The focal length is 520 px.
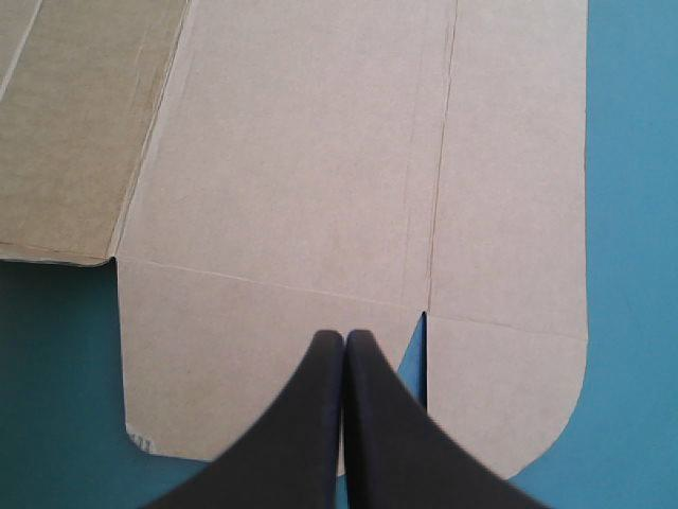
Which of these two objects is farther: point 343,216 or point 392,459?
point 343,216

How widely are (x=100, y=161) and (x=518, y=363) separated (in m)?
0.279

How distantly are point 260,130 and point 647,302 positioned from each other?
26.8 cm

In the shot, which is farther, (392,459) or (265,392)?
(265,392)

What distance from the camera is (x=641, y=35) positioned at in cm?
39.5

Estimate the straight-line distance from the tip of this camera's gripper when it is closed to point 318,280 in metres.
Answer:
0.191

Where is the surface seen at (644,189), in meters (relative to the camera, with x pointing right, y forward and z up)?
(0.206, 0.355, 0.027)

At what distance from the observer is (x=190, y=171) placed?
32.6 centimetres

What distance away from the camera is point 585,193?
1.150 feet

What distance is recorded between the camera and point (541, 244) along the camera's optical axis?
0.336 meters

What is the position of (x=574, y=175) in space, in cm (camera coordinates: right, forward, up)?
(15.9, 35.3, 3.7)

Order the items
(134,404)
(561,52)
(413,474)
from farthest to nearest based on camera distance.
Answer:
(561,52) > (134,404) > (413,474)

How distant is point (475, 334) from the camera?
313 mm

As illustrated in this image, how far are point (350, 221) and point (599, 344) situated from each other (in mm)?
168

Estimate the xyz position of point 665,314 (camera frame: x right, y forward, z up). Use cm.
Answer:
(20.5, 33.0, -5.3)

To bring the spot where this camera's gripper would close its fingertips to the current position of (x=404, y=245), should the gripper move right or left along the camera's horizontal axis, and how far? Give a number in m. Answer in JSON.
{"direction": "right", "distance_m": 0.040}

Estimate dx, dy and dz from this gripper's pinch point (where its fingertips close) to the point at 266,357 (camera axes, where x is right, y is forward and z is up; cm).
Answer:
(-4.2, 17.3, -4.0)

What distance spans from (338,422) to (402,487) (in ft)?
0.093

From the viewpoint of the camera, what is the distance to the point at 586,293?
0.328 m

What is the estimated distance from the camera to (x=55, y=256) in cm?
29.8

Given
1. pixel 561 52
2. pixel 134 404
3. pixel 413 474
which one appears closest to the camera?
pixel 413 474

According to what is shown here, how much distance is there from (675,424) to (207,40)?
0.378m

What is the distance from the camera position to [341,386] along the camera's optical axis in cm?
9.8

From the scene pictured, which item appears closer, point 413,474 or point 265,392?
point 413,474

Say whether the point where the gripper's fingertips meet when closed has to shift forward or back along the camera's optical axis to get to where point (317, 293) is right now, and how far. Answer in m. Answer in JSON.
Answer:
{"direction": "forward", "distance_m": 0.188}

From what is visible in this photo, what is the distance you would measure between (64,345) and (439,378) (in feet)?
0.688

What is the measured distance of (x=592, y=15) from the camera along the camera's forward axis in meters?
0.396
